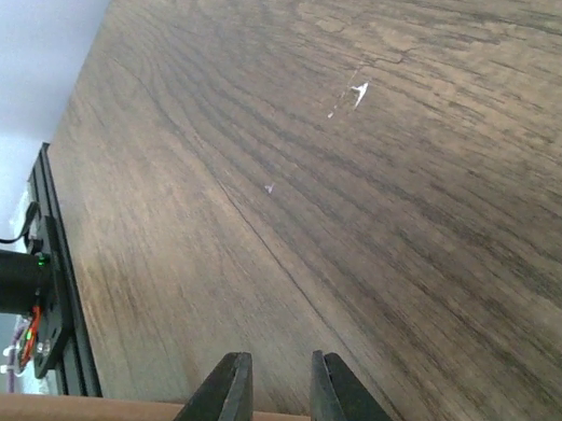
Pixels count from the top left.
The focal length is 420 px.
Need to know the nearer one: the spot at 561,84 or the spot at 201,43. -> the spot at 561,84
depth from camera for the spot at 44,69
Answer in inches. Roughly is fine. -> 24 inches
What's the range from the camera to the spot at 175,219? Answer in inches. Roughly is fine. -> 11 inches
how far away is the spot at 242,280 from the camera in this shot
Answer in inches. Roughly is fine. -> 8 inches
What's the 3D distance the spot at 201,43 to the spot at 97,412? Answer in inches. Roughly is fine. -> 12 inches
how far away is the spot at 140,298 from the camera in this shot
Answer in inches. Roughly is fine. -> 11 inches
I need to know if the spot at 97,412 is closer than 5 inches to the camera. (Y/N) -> Y
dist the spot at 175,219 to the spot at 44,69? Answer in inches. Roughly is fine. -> 19 inches
